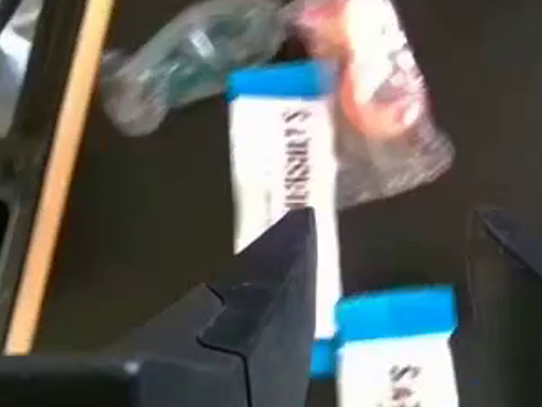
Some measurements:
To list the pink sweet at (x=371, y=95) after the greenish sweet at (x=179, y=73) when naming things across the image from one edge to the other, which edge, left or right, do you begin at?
left
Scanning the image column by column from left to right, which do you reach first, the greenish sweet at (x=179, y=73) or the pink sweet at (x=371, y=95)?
the greenish sweet
